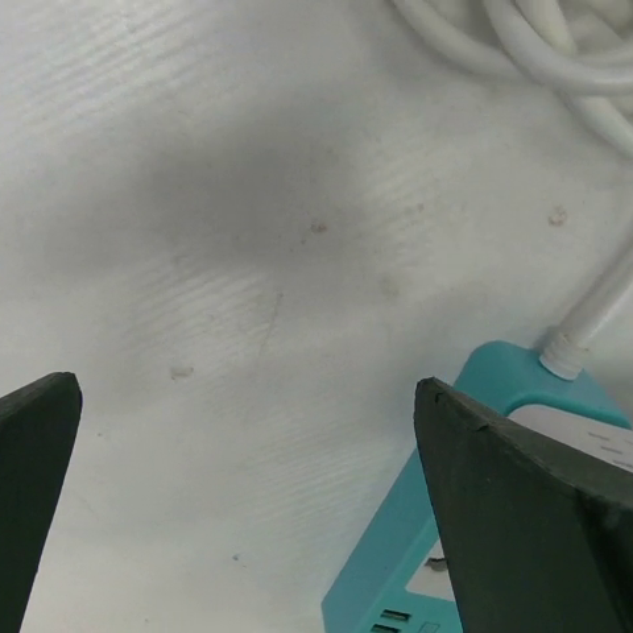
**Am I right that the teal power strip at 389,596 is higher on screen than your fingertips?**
No.

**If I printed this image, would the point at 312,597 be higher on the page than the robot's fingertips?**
No.

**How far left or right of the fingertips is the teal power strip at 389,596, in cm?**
Right 5.4 centimeters.

